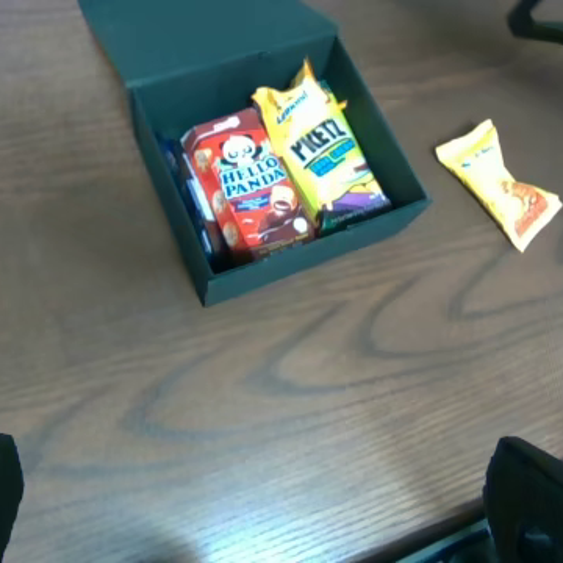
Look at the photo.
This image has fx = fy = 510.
Q: Find the left/right offset of the lid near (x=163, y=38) relative to the tips of the gripper.
A: 77 mm to the left, more or less.
Q: how far forward along the tool axis is the lid relative to the finger tips
A: Roughly 430 mm.
Q: In the wrist camera, up or down from the end effector centerline, how far is the lid?
A: Offset is 69 mm up.
